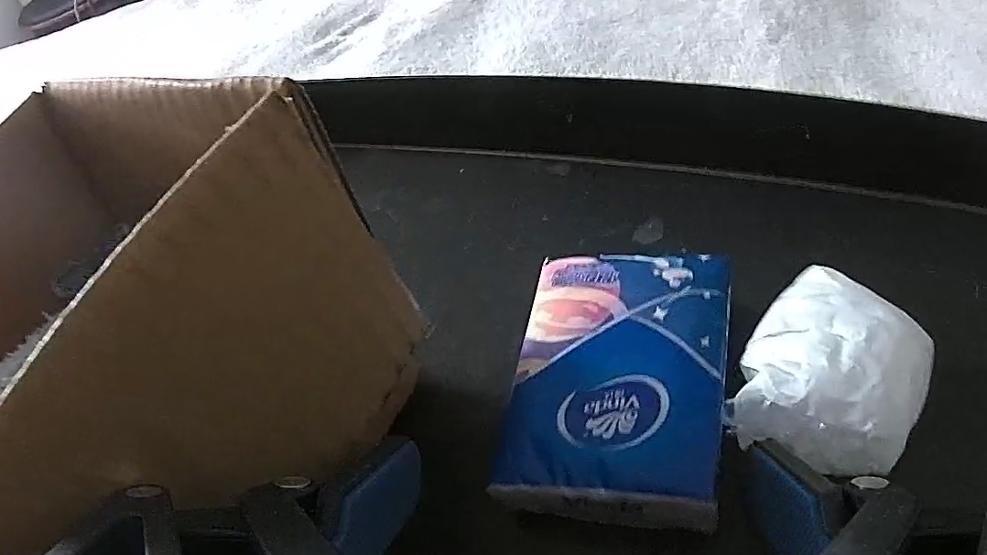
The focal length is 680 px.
Distance of the box at column 242, row 343 from the lens? No need to be exact.
Close to 11cm.

Can the hand, opened 3cm, get around the blue tissue pack? (Y/N)
N

how far apart the box at column 242, row 343 and the blue tissue pack at column 613, row 422
No need to be exact.
It comes to 7cm.

